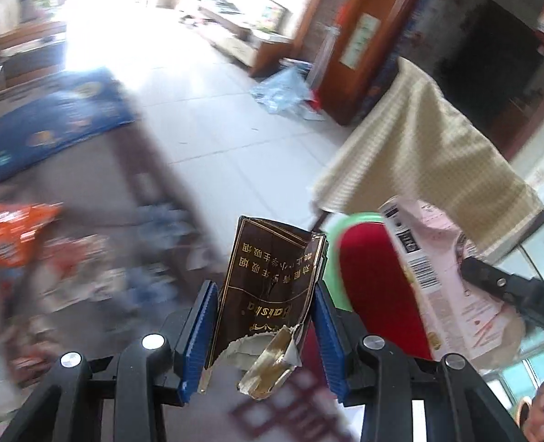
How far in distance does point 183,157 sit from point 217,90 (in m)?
0.87

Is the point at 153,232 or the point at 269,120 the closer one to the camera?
the point at 153,232

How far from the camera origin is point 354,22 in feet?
5.54

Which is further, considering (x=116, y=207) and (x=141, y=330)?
(x=116, y=207)

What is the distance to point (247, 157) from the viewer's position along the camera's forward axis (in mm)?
1581

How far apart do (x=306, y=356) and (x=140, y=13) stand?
170.75 inches

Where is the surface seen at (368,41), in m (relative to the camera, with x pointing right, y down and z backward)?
(0.730, -1.333, -1.711)

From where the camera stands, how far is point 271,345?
100mm

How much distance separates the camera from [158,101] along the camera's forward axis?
1672 millimetres

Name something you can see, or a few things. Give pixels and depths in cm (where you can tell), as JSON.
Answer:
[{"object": "orange snack bag", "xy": [12, 232]}, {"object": "torn brown cigarette pack", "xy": [269, 278], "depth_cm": 11.9}]

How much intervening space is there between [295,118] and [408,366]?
214.9 cm

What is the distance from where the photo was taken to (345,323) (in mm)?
90

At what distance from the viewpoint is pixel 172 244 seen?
30.0 centimetres

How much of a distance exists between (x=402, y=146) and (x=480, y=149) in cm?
16.7

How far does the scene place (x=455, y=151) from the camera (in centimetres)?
45.2

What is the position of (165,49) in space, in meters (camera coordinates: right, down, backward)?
(-1.020, -1.664, -2.223)

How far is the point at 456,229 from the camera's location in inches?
7.36

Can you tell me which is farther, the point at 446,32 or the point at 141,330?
the point at 446,32
